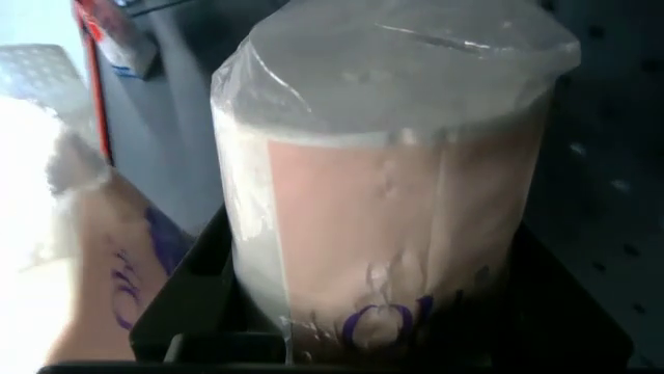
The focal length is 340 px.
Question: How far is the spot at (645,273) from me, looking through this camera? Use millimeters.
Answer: About 179 millimeters.

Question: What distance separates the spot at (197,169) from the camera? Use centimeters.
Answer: Depth: 38.8 centimeters.

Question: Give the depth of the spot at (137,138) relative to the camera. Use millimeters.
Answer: It's 420 millimeters away.

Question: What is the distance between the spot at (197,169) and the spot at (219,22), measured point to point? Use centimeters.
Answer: roughly 26.8 centimeters

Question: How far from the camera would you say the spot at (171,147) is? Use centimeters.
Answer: Depth: 41.0 centimeters.

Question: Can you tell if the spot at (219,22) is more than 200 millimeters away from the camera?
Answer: yes

